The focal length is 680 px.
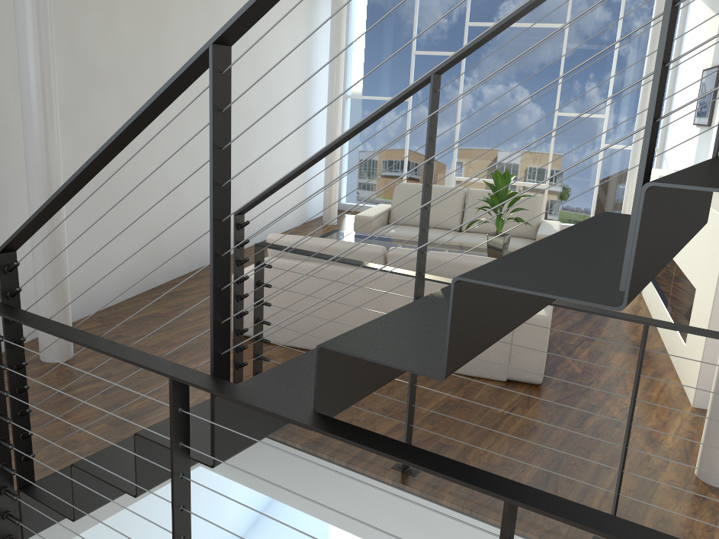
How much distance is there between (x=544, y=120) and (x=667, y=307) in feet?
12.1

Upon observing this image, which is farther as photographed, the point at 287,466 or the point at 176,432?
the point at 287,466

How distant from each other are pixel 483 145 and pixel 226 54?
642 centimetres

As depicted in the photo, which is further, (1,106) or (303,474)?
(1,106)

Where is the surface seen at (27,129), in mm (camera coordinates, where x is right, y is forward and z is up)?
(-1410, 2859, 591)

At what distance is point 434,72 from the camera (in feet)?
6.23

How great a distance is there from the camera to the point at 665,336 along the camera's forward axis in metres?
3.85

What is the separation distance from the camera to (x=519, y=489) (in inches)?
38.7

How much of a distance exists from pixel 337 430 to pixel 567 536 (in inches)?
49.6

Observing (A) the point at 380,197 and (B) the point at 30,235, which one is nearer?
(B) the point at 30,235

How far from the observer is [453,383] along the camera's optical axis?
10.3 ft

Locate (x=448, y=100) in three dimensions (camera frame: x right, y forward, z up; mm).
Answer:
(964, 7367, 1829)

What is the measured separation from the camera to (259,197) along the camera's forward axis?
7.61 feet

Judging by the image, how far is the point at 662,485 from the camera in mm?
2364

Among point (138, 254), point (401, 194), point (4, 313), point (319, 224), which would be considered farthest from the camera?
point (319, 224)

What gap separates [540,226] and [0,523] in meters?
4.47

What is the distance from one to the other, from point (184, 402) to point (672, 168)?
589 cm

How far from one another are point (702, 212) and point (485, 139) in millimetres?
6017

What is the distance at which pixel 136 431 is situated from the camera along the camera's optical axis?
2524mm

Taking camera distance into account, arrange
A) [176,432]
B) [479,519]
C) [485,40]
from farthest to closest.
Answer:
[479,519] → [485,40] → [176,432]

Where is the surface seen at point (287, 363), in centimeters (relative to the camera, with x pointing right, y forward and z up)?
(-16, 151, -21)

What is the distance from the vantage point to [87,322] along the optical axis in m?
3.67

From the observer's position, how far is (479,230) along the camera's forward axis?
5.68 metres
